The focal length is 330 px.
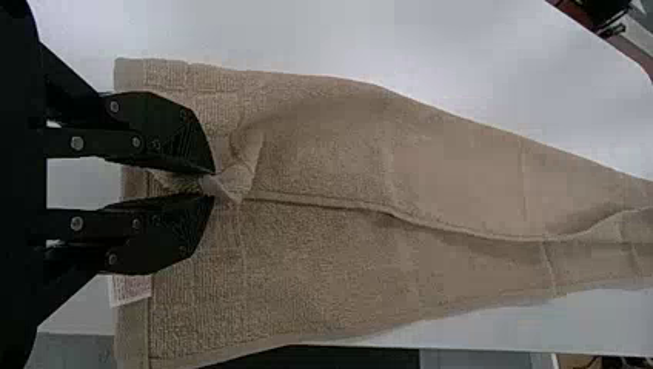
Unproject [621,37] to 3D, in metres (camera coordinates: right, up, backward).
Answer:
(3.022, 1.496, -3.392)

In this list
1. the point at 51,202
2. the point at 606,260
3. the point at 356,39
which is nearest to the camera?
the point at 51,202

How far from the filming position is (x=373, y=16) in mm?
370

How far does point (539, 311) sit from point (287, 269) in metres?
0.27

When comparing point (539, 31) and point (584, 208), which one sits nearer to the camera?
point (584, 208)

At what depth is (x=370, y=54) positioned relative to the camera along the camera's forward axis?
346mm

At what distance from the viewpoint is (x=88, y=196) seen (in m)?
0.19

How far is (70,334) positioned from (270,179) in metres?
0.14

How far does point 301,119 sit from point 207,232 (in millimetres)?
113

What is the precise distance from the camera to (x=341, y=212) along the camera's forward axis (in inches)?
10.29

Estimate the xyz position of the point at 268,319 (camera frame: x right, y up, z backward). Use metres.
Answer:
(-0.037, -0.087, -0.213)

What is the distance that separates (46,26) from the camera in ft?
0.69

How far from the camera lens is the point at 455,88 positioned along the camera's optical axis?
39.4 cm

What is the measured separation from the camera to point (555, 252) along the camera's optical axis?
36.8 centimetres

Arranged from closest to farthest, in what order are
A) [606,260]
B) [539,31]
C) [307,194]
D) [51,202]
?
[51,202] < [307,194] < [606,260] < [539,31]

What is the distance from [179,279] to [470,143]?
0.30 m

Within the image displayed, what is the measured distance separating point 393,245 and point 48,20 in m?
0.29

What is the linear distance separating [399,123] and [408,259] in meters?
0.13

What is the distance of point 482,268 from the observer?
1.023 ft

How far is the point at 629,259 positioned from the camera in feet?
1.42

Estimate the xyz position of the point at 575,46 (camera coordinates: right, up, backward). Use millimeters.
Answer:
(459, 252, -610)

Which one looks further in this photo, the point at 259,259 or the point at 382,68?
the point at 382,68

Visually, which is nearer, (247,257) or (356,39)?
(247,257)
